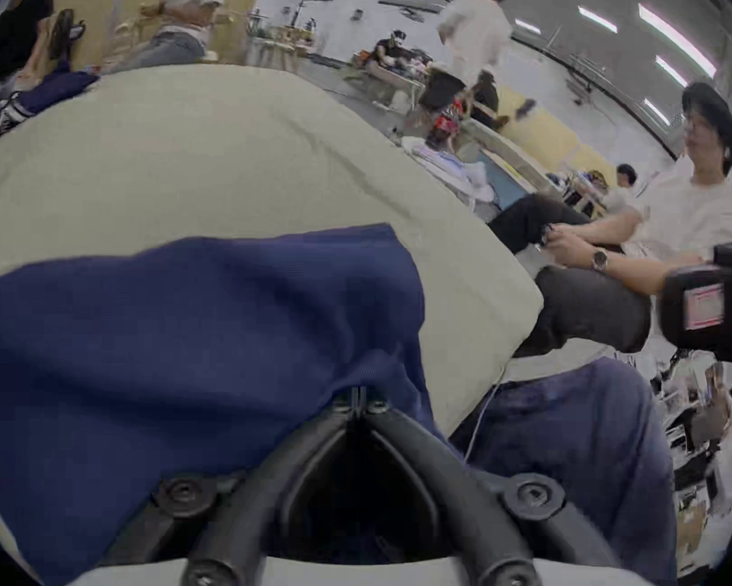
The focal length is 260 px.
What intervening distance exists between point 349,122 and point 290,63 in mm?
3142

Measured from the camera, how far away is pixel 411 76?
2.717m

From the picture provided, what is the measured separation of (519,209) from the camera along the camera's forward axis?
30.03 inches

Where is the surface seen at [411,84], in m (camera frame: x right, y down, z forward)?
(0.633, -2.768, 2.629)

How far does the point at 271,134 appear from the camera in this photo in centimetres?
31.4

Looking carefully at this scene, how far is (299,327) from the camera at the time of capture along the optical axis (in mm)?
106

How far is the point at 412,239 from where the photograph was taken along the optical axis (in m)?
0.283

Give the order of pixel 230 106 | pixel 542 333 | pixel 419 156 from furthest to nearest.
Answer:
pixel 419 156, pixel 542 333, pixel 230 106

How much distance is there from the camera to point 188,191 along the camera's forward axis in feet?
0.633

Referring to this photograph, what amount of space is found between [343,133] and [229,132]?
0.215m

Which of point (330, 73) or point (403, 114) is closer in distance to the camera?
point (403, 114)

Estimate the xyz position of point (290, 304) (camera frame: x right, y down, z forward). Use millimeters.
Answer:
(-32, 5, 105)

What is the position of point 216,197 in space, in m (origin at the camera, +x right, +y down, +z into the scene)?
(-0.142, -0.089, 0.204)

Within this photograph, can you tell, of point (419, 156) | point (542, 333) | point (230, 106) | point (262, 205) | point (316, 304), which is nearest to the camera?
point (316, 304)

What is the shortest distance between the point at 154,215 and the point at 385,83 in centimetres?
427.6

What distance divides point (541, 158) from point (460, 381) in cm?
475.9

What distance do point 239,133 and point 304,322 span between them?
0.335 m

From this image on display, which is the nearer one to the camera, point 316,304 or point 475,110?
point 316,304

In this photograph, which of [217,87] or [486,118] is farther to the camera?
[486,118]

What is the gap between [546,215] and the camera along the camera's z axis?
697 mm

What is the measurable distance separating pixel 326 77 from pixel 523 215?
4.376 meters

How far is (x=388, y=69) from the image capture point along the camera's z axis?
9.846ft

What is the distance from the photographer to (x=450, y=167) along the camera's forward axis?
57.7 centimetres
